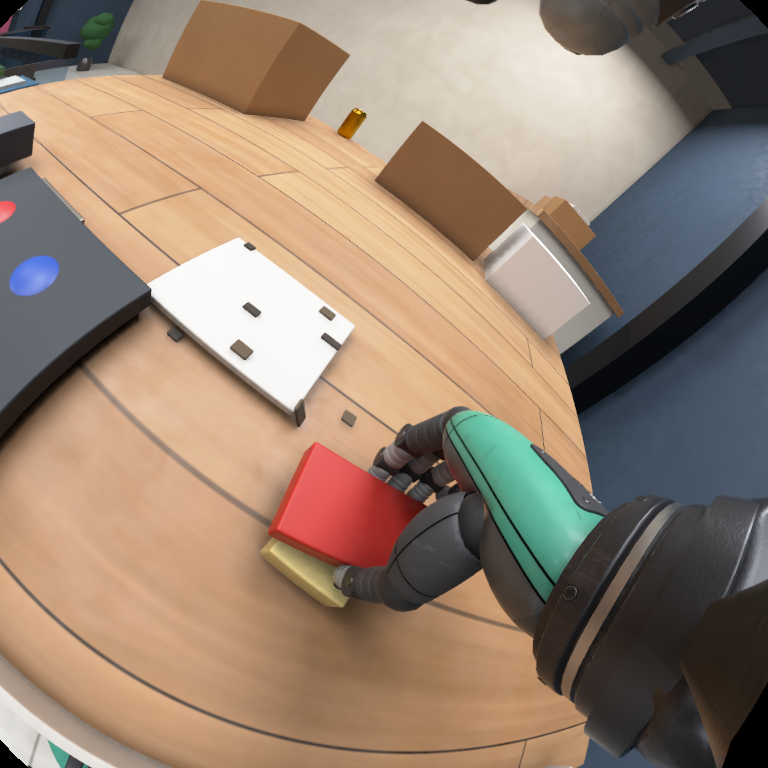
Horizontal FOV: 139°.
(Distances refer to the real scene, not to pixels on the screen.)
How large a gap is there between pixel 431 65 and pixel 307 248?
3.717 meters

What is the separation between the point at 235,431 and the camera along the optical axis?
0.639ft

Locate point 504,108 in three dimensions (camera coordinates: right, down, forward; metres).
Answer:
(1.265, -2.892, 2.244)

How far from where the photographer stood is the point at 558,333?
1638mm

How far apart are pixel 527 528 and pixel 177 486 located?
0.180 meters

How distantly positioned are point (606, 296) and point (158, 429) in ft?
6.221

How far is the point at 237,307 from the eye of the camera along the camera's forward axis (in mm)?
235

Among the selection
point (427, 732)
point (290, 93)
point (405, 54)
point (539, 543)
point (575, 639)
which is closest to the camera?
point (575, 639)

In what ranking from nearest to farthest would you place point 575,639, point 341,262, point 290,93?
point 575,639, point 341,262, point 290,93

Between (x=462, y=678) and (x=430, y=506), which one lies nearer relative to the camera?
(x=430, y=506)

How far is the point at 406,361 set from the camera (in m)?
0.355

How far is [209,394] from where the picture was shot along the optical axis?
0.196 metres

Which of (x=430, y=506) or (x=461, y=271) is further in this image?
(x=461, y=271)

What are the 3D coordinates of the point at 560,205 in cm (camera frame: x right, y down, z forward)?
(122.1, -123.5, 170.3)

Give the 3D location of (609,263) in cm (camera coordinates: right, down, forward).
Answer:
(188.6, -100.8, 203.5)

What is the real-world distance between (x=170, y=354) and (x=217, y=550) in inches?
5.41

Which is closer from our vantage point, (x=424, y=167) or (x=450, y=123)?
(x=424, y=167)

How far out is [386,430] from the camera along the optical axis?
0.915ft

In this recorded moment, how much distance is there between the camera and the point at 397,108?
253.9 cm

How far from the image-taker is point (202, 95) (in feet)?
1.706

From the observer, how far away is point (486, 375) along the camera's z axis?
46.2 cm

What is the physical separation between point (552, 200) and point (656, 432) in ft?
6.081

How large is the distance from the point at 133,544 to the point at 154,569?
18 mm
